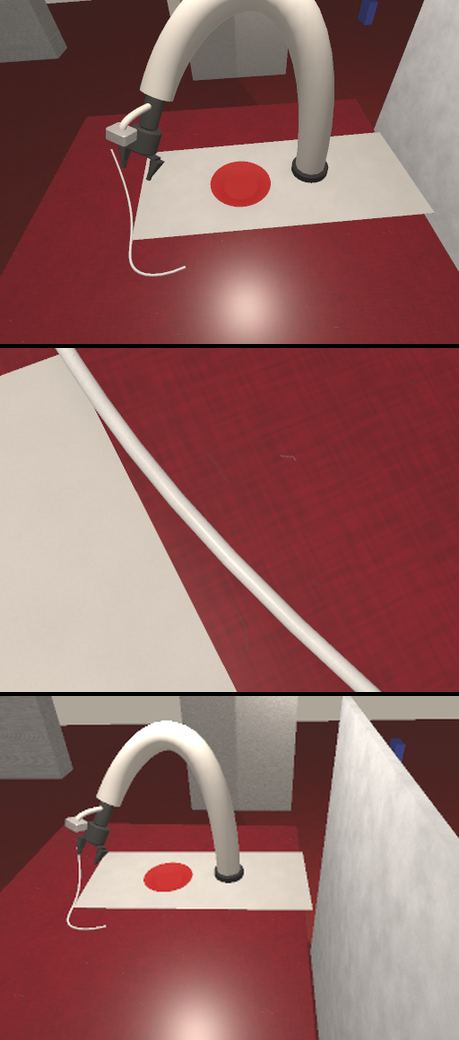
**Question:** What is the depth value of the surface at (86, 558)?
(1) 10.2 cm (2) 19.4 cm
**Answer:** 2

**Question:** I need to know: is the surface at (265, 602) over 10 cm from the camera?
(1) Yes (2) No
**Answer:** 1

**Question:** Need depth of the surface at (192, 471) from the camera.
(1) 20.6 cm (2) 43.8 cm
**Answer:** 1

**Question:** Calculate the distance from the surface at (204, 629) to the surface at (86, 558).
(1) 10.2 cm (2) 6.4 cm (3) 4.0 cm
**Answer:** 3

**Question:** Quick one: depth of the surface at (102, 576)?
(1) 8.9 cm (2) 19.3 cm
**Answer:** 2

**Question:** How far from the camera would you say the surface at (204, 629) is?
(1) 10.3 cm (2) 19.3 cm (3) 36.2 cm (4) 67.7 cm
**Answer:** 2

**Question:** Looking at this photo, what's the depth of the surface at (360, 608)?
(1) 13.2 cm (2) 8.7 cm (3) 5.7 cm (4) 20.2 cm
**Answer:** 4

